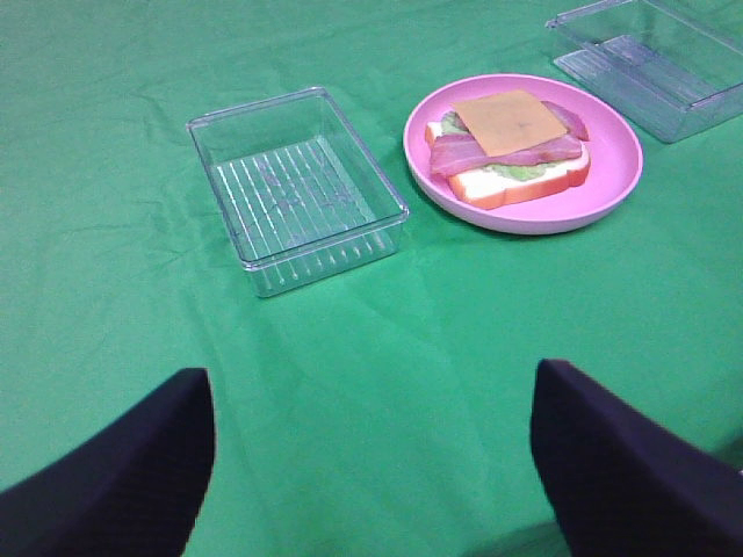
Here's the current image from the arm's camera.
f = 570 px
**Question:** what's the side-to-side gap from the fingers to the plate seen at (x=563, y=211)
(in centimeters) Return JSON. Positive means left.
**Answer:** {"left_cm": -17.4}

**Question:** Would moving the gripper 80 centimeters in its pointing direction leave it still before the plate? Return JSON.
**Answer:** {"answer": false}

